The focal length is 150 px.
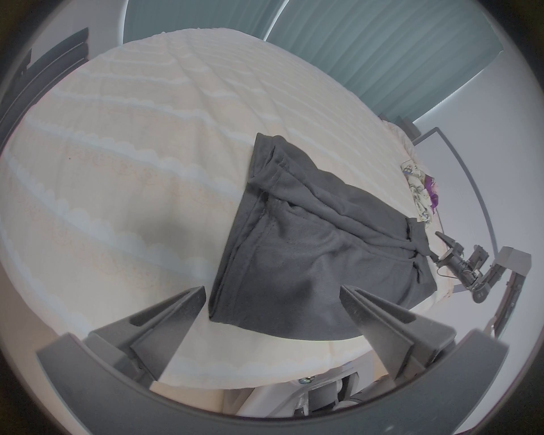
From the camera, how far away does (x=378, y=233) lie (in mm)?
201

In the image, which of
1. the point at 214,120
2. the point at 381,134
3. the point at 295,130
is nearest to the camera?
the point at 214,120

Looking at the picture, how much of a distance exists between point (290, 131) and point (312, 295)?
0.747ft

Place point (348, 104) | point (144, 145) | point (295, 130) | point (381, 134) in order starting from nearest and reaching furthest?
point (144, 145) < point (295, 130) < point (348, 104) < point (381, 134)

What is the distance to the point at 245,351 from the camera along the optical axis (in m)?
0.090

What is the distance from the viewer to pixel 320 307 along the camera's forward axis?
0.119 m

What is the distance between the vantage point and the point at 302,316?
110mm

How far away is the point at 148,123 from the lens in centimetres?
11.6

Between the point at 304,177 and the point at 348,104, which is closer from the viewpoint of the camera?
the point at 304,177

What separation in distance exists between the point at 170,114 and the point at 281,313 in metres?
0.240

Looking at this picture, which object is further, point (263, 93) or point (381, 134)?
point (381, 134)

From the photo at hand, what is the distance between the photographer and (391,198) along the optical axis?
325 millimetres

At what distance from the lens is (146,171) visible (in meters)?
0.104

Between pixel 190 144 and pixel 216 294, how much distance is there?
142mm

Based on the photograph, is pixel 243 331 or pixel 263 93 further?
pixel 263 93

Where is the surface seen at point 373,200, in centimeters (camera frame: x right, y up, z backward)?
(19.2, 3.2, -24.1)

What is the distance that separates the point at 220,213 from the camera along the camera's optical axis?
12.3cm

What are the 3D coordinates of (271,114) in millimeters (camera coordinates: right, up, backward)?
(1, 166, -208)

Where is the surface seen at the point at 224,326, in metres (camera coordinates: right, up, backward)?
(-0.035, -0.082, -0.092)

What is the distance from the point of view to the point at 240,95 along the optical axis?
19.6 cm

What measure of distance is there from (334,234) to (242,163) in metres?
0.128

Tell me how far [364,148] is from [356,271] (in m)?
0.368

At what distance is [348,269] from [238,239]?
0.130 m
